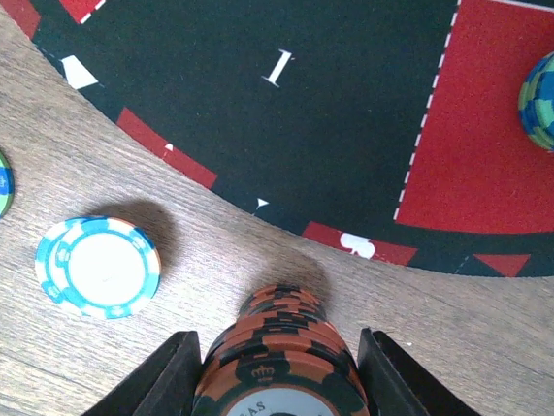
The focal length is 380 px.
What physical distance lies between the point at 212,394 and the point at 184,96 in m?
0.108

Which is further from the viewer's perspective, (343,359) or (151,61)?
(151,61)

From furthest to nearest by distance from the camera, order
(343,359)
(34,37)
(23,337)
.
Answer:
(23,337)
(34,37)
(343,359)

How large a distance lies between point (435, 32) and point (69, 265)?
0.536ft

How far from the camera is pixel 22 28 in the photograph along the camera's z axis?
0.461ft

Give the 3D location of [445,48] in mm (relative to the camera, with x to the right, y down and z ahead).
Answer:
(64, -61, 144)

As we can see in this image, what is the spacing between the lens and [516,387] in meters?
0.170

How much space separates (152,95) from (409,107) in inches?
3.90

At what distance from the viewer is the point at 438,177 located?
152mm

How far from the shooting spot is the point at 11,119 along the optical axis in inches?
5.82

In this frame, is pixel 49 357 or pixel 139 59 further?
pixel 49 357

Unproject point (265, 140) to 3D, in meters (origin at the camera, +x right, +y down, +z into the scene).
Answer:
(-0.005, -0.026, 0.149)

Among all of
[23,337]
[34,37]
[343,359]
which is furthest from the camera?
[23,337]

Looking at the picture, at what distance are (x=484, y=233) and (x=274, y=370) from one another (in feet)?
0.393

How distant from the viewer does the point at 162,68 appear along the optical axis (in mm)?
144

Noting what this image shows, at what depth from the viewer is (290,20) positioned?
0.142 meters

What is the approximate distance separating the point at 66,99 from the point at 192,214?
6.6 centimetres

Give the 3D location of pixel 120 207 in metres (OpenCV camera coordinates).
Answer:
(-0.064, 0.000, 0.154)

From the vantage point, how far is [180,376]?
0.253 feet

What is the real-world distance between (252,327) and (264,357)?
0.038 ft

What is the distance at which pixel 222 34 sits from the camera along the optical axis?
14.2cm

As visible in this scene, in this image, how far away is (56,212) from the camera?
15.4 centimetres

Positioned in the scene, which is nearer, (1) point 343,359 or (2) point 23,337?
(1) point 343,359
